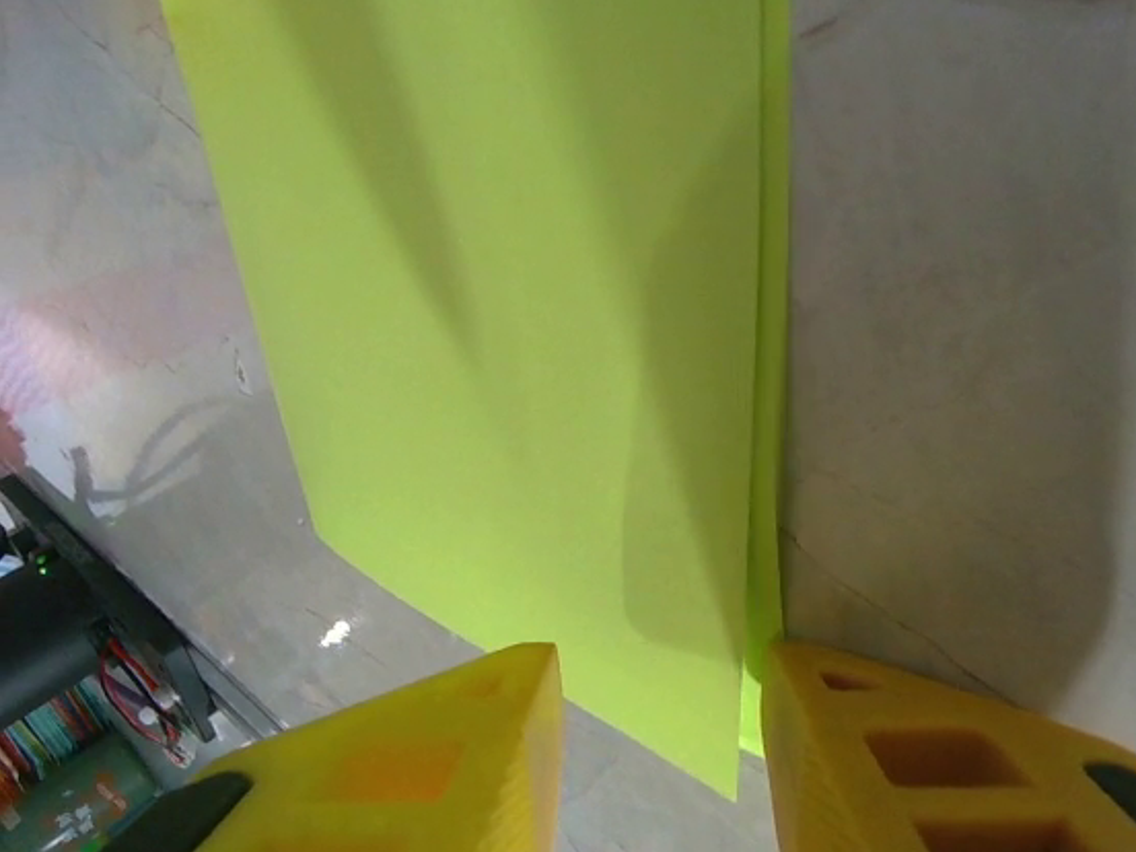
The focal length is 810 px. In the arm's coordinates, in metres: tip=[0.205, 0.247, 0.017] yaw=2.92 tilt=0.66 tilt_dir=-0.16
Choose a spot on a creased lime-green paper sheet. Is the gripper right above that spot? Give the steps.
Creased lime-green paper sheet: at (480, 99)
Spot straight below the gripper: (699, 645)
Error right in the image ~ -0.026 m
Error up in the image ~ 0.061 m
Image right, in the arm's axes = (cos(yaw), sin(yaw)) = (cos(2.92), sin(2.92)) = (-0.976, 0.220)
Image up, in the arm's axes = (-sin(yaw), cos(yaw)) = (-0.220, -0.976)
Move = error right * image right + error up * image up = -0.026 * (-0.976, 0.220) + 0.061 * (-0.220, -0.976) = (0.012, -0.065) m
Goal = tip + move = (0.205, 0.247) + (0.012, -0.065) = (0.217, 0.182) m
Length of the move = sqrt(0.012**2 + (-0.065)**2) = 0.066 m
Lined up (within 0.02 m)? 0.066 >= 0.02, so no
